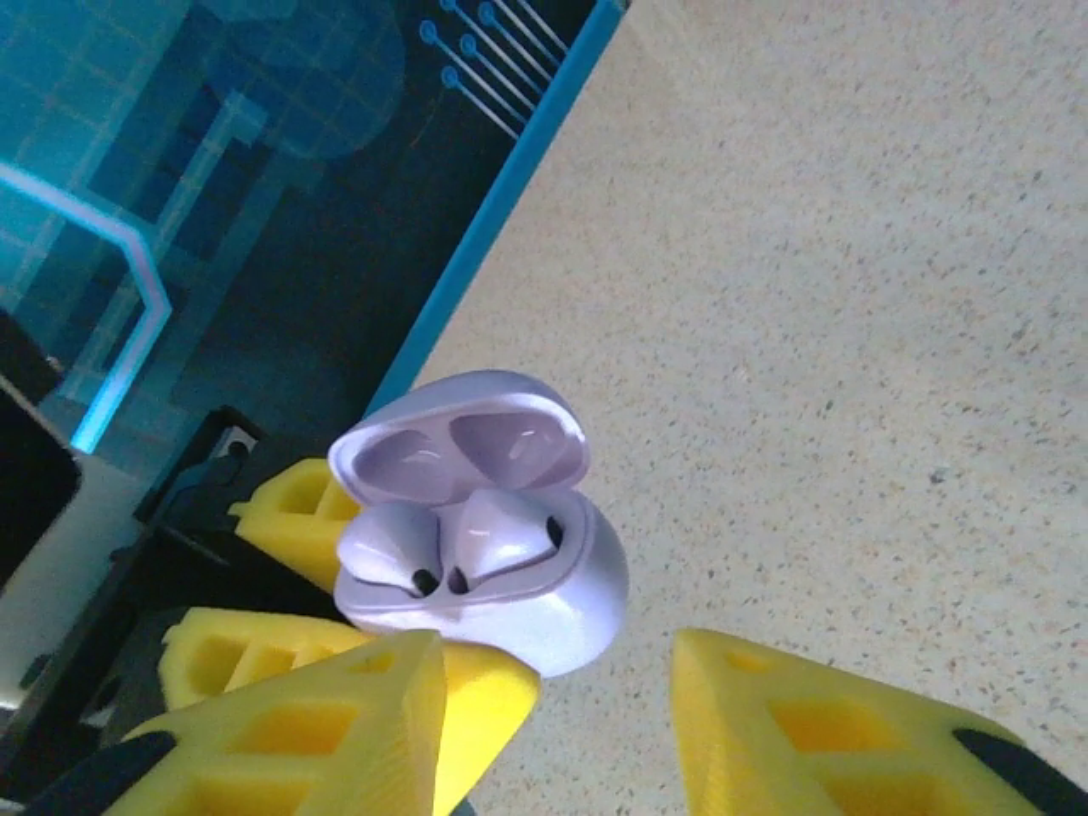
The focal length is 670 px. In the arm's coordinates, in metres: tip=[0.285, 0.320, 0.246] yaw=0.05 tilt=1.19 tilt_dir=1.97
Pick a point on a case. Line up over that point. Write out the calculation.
Case: at (553, 604)
Going straight down, the gripper lands at: (984, 785)
Gap right in the image ≈ 0.001 m
Gap up in the image ≈ 0.008 m
Image right, in the arm's axes = (cos(yaw), sin(yaw)) = (cos(0.05), sin(0.05)) = (0.999, 0.050)
Image up, in the arm's axes = (-sin(yaw), cos(yaw)) = (-0.050, 0.999)
Move = gap right × image right + gap up × image up = 0.001 × (0.999, 0.050) + 0.008 × (-0.050, 0.999) = (0.001, 0.008) m
Target = tip + move = (0.285, 0.320) + (0.001, 0.008) = (0.286, 0.328) m
Length of the move = √(0.001² + 0.008²) = 0.008 m
Lined up to begin with (within 0.02 m)? 0.008 < 0.02, so yes
